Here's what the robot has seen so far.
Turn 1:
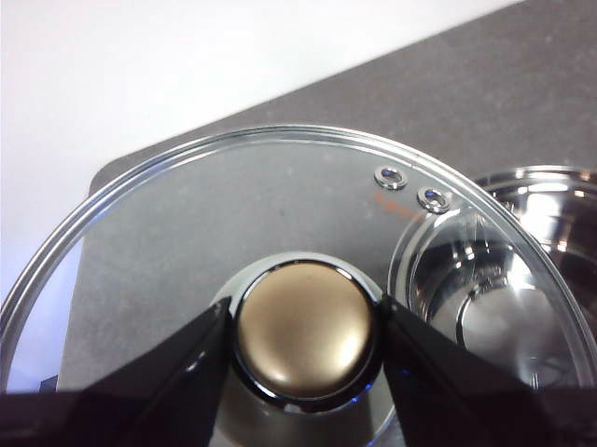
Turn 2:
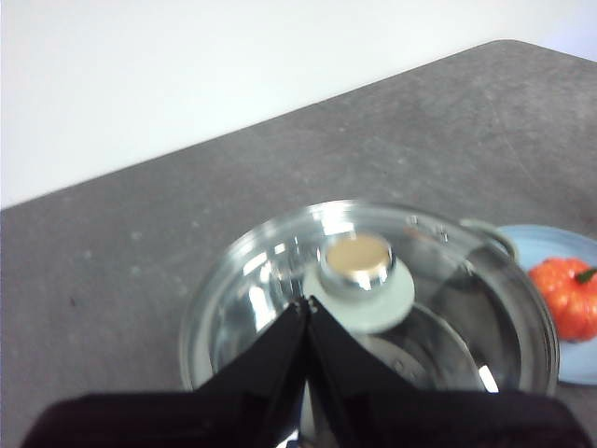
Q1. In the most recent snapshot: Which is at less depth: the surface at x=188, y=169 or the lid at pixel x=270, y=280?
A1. The lid at pixel x=270, y=280.

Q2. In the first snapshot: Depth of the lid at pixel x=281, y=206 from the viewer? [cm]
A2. Approximately 59.5 cm.

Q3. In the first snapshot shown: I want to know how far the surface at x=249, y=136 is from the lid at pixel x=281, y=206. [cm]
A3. Approximately 39.5 cm.

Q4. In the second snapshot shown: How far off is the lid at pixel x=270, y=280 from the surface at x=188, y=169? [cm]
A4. Approximately 42.8 cm.

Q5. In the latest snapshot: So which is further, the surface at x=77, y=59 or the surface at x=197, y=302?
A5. The surface at x=77, y=59.

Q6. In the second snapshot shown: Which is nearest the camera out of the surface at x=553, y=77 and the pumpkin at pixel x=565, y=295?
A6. The pumpkin at pixel x=565, y=295.

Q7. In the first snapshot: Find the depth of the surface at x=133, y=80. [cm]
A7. Approximately 73.1 cm.

